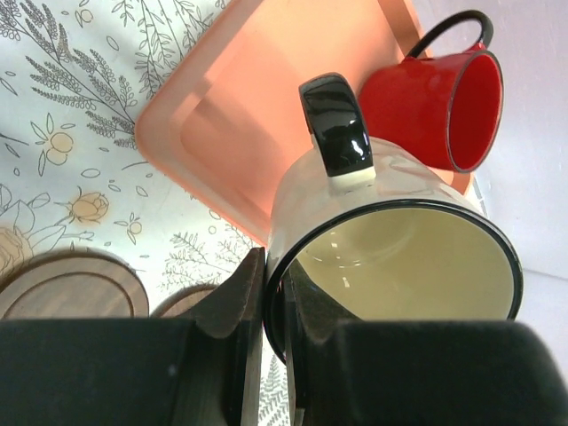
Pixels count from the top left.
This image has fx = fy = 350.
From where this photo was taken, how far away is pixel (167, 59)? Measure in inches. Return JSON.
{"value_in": 8.3}
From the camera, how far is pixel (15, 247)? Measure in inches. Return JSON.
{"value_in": 7.2}
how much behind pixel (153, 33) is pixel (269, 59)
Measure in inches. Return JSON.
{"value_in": 1.4}
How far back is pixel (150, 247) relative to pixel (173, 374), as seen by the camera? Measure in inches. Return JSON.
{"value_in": 7.7}
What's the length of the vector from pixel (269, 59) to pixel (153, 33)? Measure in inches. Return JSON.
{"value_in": 3.0}
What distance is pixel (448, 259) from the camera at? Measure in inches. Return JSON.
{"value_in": 5.7}
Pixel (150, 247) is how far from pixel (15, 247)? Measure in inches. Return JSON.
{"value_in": 2.9}
